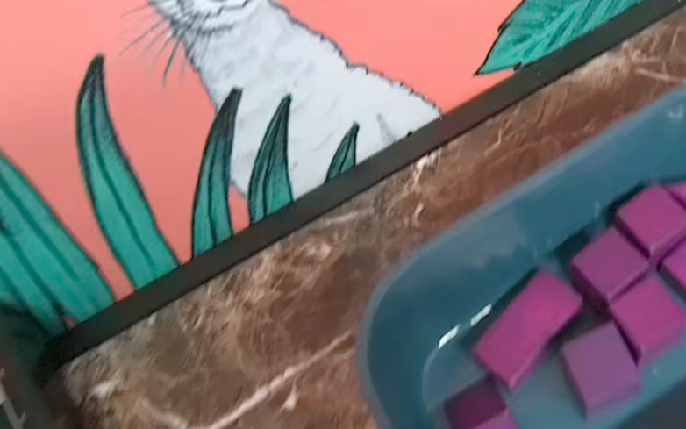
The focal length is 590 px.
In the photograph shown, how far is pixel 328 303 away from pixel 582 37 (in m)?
0.256

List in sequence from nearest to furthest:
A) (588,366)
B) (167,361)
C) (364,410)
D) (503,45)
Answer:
(588,366) < (364,410) < (167,361) < (503,45)

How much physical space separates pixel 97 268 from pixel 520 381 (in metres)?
0.274

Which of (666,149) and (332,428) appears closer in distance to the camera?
(666,149)

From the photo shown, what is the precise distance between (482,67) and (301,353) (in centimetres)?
21.7

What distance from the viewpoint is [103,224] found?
40.6cm

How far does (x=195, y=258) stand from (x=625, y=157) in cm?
29.0

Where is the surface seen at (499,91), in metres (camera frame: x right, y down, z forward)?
(0.111, -0.081, 0.424)

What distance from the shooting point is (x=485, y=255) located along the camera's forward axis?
0.292m

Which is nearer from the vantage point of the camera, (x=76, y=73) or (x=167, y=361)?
(x=76, y=73)

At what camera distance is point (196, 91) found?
369mm

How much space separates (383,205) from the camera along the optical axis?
0.382m

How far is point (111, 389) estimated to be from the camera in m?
0.387

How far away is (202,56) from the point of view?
0.358 meters

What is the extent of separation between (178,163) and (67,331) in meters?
0.140

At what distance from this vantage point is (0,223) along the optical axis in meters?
0.384

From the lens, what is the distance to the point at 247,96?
0.381 metres

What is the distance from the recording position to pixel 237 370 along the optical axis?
1.188ft

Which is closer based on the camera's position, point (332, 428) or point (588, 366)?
point (588, 366)

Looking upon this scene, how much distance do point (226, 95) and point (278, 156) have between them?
5.1cm

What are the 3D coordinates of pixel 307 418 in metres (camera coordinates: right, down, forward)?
(-0.018, 0.105, 0.331)

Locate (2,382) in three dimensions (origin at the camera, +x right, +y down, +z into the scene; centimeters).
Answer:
(-17.5, 9.0, 38.0)

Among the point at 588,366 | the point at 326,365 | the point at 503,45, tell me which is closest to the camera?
the point at 588,366
